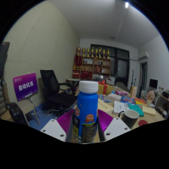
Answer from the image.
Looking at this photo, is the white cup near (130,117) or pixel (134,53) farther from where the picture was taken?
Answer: pixel (134,53)
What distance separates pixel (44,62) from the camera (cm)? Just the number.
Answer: 131.0
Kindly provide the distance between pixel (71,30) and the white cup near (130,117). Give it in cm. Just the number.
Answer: 318.2
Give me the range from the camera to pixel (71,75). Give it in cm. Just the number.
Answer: 322.0
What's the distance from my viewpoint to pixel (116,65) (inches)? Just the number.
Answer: 128.3
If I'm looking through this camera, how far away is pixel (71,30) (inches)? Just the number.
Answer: 82.0
